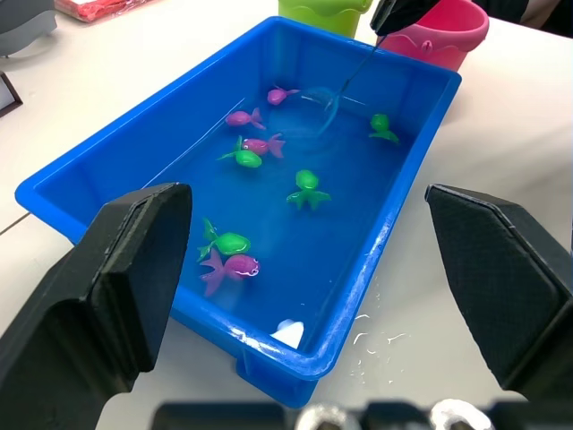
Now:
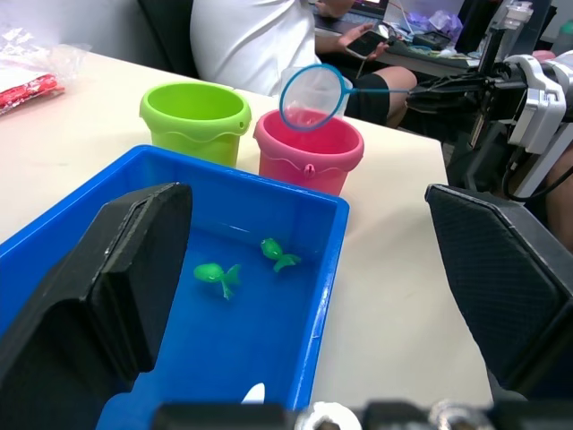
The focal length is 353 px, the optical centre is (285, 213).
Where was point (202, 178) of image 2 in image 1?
[325, 49]
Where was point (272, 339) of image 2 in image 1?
[372, 189]
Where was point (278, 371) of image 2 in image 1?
[375, 211]
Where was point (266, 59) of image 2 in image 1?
out of view
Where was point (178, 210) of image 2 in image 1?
on the gripper
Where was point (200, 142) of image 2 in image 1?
[325, 18]
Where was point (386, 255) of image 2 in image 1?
[490, 144]
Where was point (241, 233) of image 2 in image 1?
[353, 105]
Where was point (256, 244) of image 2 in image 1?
[368, 117]
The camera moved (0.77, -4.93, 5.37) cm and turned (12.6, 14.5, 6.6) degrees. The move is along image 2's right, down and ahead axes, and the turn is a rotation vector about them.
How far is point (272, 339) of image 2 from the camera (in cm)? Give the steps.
Match in image 1: (372, 189)
Lens distortion: small
Corrected for the turn = (372, 189) rotated by (-12.6, -14.5, -6.6) degrees = (282, 262)
Disparity in y = 262 - 339 = -77 px
Pixels from centre = 262 - 213 = 49 px
Depth = (focal length * move down - pixels from centre * move ahead) / disparity = (353 * (-4.93) - 49 * 5.37) / (-77) = (-1740.29 - 263.13) / (-77) = -2003.42 / (-77) = 26.0 cm
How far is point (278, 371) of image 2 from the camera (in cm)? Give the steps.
Match in image 1: (375, 211)
Lens distortion: small
Corrected for the turn = (375, 211) rotated by (-12.6, -14.5, -6.6) degrees = (288, 284)
Disparity in y = 284 - 371 = -87 px
Pixels from centre = 284 - 213 = 71 px
Depth = (focal length * move down - pixels from centre * move ahead) / disparity = (353 * (-4.93) - 71 * 5.37) / (-87) = (-1740.29 - 381.27) / (-87) = -2121.56 / (-87) = 24.4 cm
